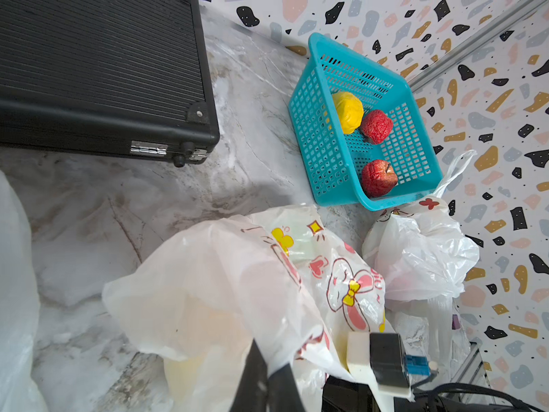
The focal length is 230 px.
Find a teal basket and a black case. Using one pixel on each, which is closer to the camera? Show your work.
Teal basket: at (336, 155), depth ≈ 32.8 cm
Black case: at (86, 76), depth ≈ 18.7 cm
Depths: 18.7 < 32.8
Answer: black case
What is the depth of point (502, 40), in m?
0.57
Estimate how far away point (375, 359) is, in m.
0.19
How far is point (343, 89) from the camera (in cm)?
46.1
